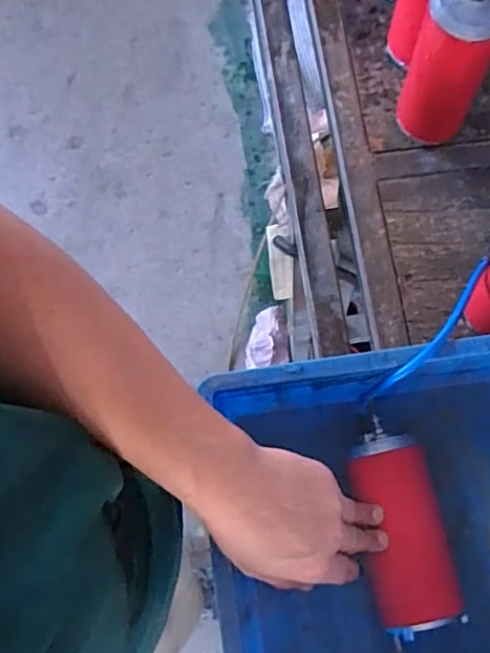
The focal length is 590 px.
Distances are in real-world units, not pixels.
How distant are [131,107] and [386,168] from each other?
112.5cm

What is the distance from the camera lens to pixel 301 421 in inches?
23.23

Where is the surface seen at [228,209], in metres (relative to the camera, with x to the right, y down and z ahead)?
(-0.030, -0.292, 1.551)

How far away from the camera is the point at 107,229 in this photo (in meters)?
1.553

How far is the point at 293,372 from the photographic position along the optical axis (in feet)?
1.574

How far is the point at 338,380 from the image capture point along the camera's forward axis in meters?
0.498

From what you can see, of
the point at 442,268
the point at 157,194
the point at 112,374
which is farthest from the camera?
the point at 157,194

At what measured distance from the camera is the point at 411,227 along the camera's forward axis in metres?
0.663

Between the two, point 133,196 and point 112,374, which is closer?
point 112,374

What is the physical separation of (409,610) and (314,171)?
1.605ft

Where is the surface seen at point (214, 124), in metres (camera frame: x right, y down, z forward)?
(-0.066, -0.524, 1.625)

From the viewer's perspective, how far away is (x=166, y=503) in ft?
1.504

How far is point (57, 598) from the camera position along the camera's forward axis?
30.1 cm

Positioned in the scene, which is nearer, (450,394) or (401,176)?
(450,394)

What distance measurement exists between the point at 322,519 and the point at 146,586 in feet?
0.462

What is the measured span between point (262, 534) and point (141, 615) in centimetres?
11.7

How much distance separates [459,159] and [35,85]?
4.501 ft

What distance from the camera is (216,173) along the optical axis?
5.173 feet

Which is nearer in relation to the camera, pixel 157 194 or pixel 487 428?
pixel 487 428

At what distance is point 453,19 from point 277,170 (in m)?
0.988

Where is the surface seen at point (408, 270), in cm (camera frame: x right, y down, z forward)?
(18.8, -6.2, 65.0)

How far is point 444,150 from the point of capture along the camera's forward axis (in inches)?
27.17

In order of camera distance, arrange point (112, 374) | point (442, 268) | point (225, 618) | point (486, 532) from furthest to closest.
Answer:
point (442, 268) → point (486, 532) → point (225, 618) → point (112, 374)
